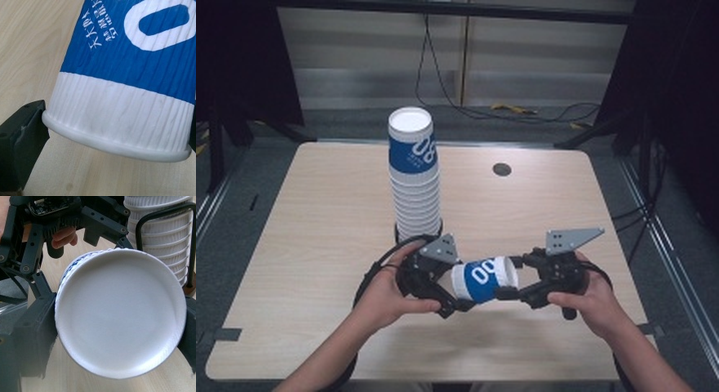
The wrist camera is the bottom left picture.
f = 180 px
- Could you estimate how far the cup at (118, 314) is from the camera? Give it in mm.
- 81 mm
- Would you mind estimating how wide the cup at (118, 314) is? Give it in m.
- 0.058 m
